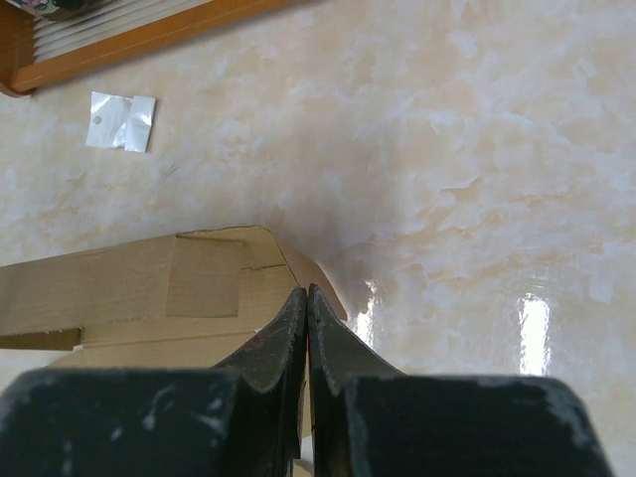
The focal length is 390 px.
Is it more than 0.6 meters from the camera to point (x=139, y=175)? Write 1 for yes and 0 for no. 0
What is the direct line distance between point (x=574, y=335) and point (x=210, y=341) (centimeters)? 25.5
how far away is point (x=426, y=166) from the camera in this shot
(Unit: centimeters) 27.5
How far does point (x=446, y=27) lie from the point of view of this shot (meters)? 0.281
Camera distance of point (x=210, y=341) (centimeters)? 30.9
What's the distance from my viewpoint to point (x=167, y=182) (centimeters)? 34.1
